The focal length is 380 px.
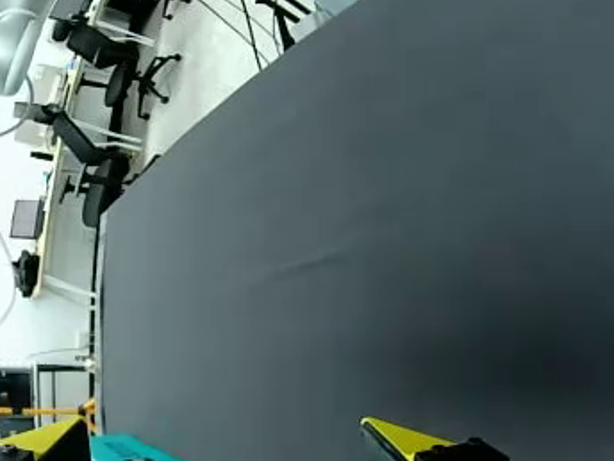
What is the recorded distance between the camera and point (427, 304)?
0.363 metres

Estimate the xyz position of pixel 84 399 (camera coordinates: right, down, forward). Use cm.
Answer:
(-187.0, 143.4, 258.2)

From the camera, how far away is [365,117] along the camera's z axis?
46.4cm

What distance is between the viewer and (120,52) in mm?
2678

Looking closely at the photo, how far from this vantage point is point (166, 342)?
69.1 centimetres

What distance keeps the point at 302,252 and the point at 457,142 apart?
242mm

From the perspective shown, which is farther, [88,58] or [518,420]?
[88,58]

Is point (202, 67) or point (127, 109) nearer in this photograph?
point (202, 67)

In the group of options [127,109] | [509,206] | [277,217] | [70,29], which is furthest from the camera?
[127,109]

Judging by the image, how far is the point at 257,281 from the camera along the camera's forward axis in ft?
1.776

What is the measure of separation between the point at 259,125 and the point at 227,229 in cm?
18.3

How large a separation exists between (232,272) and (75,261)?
2976 mm

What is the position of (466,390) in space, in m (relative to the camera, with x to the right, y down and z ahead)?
(0.159, 0.141, 0.313)

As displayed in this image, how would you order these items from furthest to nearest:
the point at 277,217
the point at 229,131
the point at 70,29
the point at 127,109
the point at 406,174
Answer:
the point at 127,109
the point at 70,29
the point at 229,131
the point at 277,217
the point at 406,174

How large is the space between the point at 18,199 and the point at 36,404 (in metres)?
1.810

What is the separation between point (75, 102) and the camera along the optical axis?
3226mm

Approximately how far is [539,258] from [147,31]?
4815 millimetres

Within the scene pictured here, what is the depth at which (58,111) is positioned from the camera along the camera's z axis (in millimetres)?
2082

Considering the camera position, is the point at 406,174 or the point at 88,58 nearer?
the point at 406,174

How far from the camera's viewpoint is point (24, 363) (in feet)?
7.464

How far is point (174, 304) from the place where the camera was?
70.0cm

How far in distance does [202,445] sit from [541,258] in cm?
58.0

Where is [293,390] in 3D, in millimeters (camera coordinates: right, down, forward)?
(-12, 202, 452)
